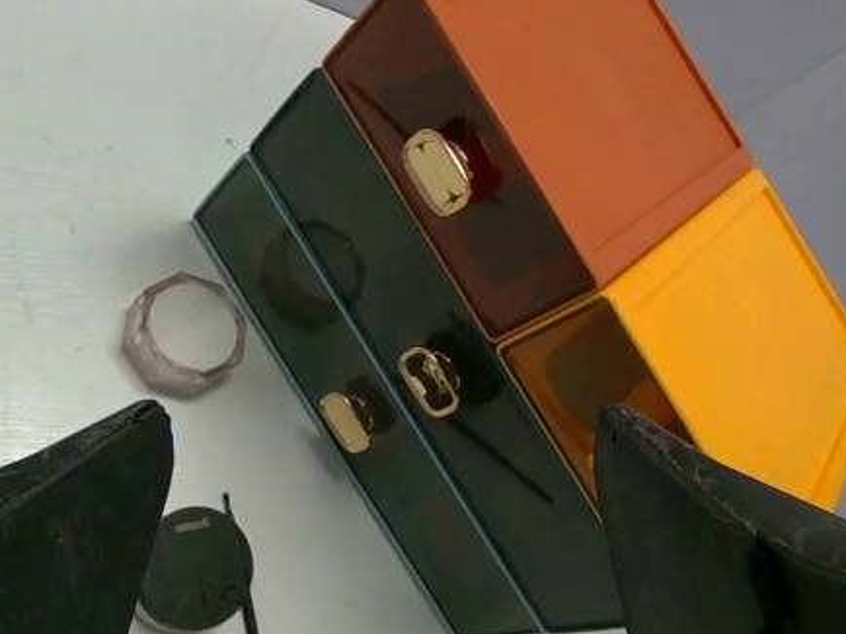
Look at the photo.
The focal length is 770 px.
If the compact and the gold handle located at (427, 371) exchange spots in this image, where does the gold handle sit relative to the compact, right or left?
Left.
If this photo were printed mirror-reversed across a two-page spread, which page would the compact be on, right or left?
Right.
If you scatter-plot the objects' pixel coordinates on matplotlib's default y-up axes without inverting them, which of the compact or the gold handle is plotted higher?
The compact.
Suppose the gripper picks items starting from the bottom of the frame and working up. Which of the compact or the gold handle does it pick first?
The compact.
